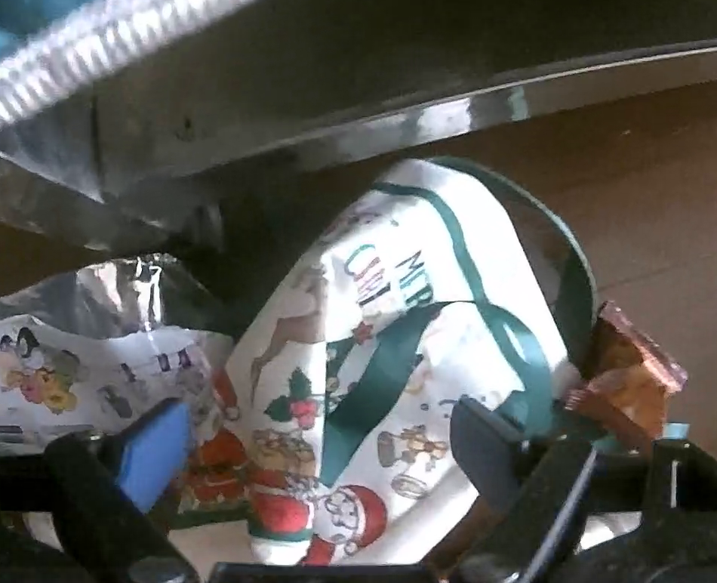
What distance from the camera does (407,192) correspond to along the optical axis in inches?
6.58

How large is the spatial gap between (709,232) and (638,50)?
0.527 ft

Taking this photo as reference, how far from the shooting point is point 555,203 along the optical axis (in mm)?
253

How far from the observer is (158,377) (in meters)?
0.18

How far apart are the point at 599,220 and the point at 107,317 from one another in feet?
0.72

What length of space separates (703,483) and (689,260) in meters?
0.21

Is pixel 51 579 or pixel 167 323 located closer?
pixel 51 579

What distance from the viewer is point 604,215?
0.25 metres

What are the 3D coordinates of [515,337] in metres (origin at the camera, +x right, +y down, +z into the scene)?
(0.052, 0.015, 0.181)

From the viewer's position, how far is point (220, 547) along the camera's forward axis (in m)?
0.16

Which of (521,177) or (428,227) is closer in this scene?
(428,227)

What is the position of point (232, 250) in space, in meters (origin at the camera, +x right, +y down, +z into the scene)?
(-0.050, -0.016, 0.216)

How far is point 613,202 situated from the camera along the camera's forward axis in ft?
0.83

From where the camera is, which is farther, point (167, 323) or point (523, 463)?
point (167, 323)

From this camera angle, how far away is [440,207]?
0.17m

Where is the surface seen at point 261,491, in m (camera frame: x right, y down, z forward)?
(-0.027, 0.057, 0.151)

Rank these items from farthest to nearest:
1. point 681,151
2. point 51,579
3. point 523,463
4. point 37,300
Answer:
point 681,151, point 37,300, point 523,463, point 51,579

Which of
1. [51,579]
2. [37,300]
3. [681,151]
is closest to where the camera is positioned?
[51,579]

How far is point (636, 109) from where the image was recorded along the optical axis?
0.833 feet

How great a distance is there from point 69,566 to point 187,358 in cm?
12.6

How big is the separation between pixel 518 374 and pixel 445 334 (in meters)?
0.03

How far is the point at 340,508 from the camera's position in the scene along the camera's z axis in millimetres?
171

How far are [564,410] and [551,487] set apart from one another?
12.8 centimetres
